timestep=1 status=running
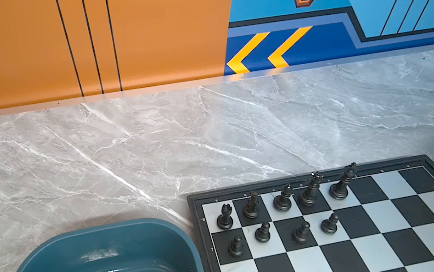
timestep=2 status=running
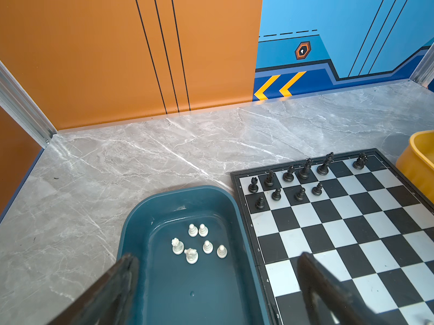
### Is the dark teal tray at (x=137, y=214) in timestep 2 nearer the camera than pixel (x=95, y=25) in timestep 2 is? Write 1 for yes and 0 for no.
1

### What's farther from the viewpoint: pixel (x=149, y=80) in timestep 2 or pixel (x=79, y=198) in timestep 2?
pixel (x=149, y=80) in timestep 2

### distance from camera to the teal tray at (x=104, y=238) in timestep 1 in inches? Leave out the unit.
10.5

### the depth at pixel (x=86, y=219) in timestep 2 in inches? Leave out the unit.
13.2

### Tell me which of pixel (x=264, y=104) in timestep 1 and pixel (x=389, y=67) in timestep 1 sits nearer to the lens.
pixel (x=264, y=104) in timestep 1

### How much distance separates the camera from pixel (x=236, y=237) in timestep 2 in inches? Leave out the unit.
10.5

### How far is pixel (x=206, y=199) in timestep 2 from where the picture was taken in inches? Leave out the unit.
11.9

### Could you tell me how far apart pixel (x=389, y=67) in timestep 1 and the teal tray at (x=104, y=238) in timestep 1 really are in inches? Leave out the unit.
23.2

